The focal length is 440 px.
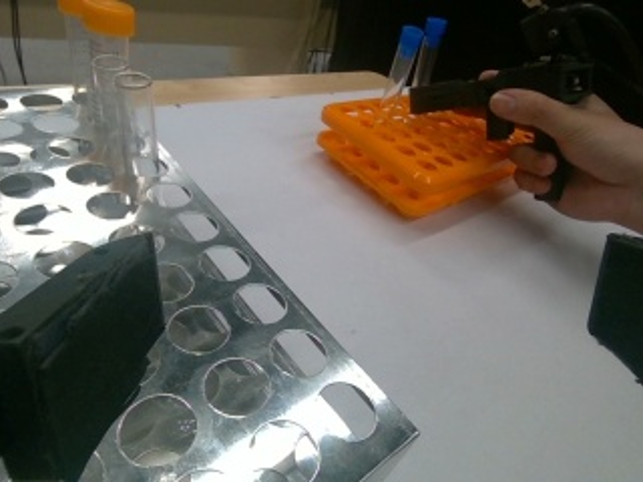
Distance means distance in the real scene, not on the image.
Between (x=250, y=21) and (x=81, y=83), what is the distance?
1.64m

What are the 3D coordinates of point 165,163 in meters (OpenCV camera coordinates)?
(-0.073, -0.036, 0.206)

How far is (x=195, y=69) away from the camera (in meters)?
2.07

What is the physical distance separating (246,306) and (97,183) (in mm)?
86

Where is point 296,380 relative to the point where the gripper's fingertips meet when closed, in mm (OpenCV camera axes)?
(-19, 41, 22)

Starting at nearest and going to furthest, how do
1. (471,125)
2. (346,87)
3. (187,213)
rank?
(187,213) < (471,125) < (346,87)

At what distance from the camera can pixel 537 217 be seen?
41.6 cm

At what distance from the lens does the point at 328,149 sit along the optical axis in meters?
0.38

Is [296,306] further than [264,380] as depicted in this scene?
Yes

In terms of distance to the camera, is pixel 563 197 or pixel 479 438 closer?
pixel 479 438

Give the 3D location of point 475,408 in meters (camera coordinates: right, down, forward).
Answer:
(0.082, 0.089, 0.229)

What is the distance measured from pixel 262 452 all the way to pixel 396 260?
0.705ft

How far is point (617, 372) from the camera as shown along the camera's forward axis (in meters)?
0.28

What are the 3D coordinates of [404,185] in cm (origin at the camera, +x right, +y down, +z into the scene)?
(6.8, -4.5, 35.5)

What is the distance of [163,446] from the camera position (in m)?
0.11

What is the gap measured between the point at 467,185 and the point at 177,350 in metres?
0.30

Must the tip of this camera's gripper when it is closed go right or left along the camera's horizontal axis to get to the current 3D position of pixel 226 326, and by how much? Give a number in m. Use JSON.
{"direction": "left", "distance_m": 0.043}

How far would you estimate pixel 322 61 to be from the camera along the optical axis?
1.89 meters

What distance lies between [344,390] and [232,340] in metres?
0.04

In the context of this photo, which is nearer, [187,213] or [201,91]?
[187,213]

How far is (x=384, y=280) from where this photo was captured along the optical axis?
29.3 cm

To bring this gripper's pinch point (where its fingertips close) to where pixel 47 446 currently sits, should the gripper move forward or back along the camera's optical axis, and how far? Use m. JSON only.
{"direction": "back", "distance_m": 0.052}

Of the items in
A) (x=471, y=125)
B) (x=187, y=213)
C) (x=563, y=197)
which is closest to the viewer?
(x=187, y=213)

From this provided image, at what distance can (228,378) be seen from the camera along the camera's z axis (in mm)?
128

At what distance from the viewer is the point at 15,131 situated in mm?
195

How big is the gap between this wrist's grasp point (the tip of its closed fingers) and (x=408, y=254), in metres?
0.22

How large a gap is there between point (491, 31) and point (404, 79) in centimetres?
99.6
